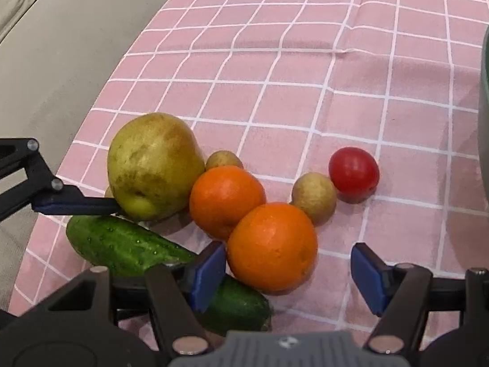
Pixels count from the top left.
Splitting the picture with one vertical line so the pear and the red fruit near column 355, row 173 land on different sides, which side gets the red fruit near column 355, row 173: left or right?
Right
Looking through the camera, which side of the pear does the red fruit near column 355, row 173 not sit on, right or left?
Left
